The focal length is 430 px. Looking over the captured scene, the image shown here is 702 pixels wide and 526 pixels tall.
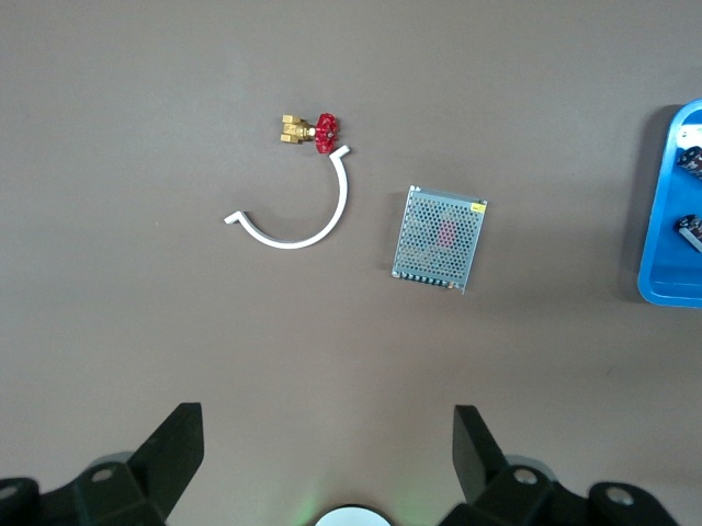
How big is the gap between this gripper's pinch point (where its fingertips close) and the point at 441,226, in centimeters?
43.2

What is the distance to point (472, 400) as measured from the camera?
64.9cm

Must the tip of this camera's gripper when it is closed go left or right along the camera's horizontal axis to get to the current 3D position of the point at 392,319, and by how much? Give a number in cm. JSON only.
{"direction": "right", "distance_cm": 6.6}

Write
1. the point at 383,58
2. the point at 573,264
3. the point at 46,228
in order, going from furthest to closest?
the point at 46,228 → the point at 573,264 → the point at 383,58

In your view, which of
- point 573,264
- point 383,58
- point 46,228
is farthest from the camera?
point 46,228

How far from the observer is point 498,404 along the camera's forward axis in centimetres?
64.8

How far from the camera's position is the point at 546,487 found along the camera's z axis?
0.331 ft

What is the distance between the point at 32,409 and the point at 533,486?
859mm

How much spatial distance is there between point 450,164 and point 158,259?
44.6 cm

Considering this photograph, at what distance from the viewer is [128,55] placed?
0.573 m

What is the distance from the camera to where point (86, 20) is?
567mm

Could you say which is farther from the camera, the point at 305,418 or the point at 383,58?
the point at 305,418

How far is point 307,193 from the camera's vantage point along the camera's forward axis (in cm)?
59.8

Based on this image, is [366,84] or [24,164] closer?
[366,84]

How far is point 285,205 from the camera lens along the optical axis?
604 mm

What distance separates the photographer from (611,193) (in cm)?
57.1

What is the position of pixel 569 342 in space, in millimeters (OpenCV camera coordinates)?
(316, 110, 620)

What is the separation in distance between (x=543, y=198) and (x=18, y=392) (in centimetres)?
87.9

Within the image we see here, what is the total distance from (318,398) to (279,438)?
0.328 ft

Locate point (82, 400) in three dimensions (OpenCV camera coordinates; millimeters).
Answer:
(-448, 219, 695)

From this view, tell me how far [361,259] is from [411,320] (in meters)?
0.118

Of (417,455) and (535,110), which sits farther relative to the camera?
(417,455)

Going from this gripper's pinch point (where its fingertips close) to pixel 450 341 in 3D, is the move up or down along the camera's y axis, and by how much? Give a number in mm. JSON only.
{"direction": "down", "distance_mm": 47}

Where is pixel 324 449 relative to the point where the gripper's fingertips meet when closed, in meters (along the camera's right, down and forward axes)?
(-0.039, 0.233, 0.521)

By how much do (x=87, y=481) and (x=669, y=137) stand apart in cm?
65.4

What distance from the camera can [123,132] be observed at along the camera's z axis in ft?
1.956

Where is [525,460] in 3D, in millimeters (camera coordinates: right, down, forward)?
(270, 305, 665)
